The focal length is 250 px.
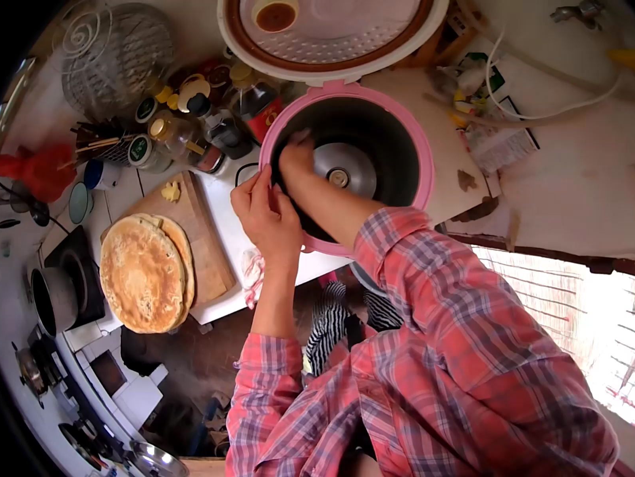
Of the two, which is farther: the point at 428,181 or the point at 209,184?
the point at 209,184

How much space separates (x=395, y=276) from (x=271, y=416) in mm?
221

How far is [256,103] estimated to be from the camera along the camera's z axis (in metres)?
0.336

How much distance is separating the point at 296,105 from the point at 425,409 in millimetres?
390

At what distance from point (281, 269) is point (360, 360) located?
0.483 ft

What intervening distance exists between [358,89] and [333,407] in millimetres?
422

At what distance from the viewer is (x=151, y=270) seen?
0.474 m

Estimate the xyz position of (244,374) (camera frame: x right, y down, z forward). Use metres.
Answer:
(-0.104, 0.180, 0.285)

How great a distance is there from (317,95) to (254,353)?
370 mm

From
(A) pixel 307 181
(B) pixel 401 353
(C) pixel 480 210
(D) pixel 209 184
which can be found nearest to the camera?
(B) pixel 401 353

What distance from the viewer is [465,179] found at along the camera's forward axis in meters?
0.534

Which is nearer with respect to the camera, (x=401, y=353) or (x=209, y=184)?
(x=401, y=353)

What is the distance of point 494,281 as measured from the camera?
0.593 ft

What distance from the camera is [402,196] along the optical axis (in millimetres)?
477

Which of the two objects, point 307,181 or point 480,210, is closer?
point 307,181

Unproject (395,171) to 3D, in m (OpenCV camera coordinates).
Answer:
(0.158, -0.141, 0.474)

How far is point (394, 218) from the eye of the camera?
234mm

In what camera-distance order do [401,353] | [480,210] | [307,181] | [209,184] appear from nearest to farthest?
[401,353] < [307,181] < [209,184] < [480,210]

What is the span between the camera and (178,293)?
0.491 meters

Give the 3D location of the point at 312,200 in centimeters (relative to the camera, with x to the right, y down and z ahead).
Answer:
(-0.7, -4.8, 30.7)

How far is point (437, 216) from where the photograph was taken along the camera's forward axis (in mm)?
564

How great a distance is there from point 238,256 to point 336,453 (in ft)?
1.541

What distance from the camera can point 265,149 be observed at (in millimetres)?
324
